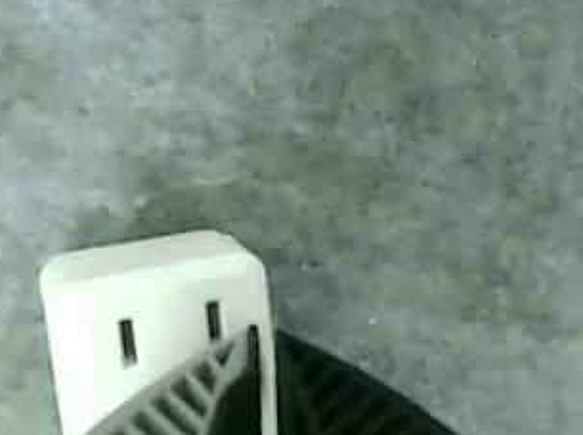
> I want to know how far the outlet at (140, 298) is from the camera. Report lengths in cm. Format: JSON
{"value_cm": 11.6}
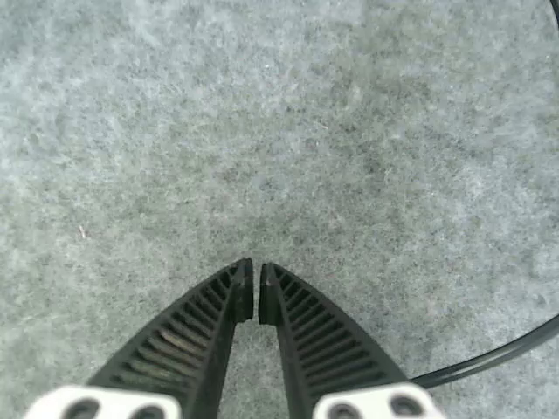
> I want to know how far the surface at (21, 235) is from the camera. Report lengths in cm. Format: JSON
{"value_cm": 12.6}
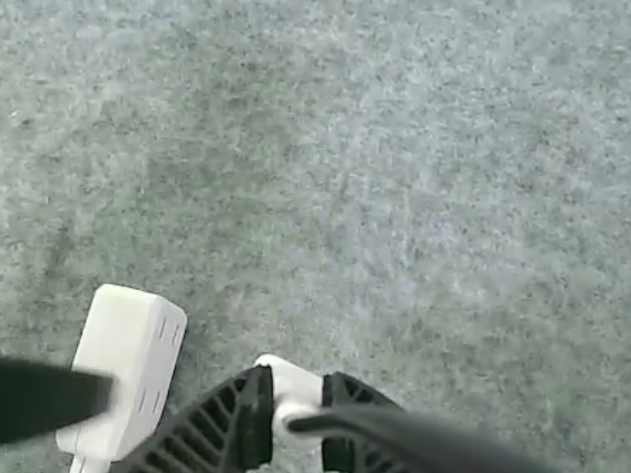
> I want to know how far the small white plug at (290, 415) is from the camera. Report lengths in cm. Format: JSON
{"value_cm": 12.2}
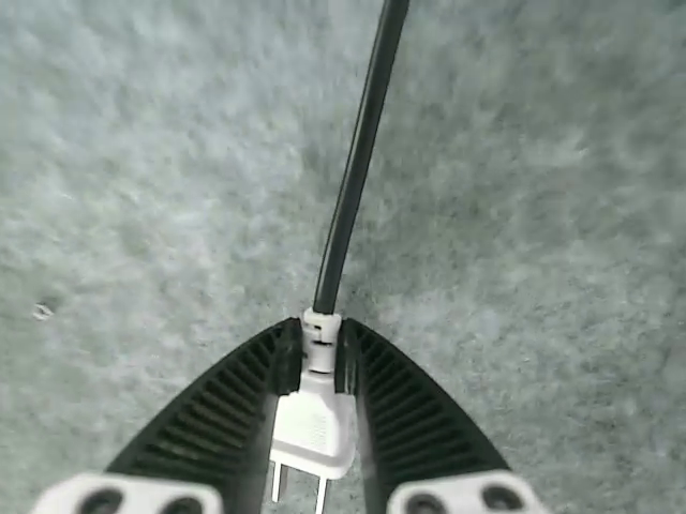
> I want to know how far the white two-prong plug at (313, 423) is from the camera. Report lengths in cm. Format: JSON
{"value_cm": 13.2}
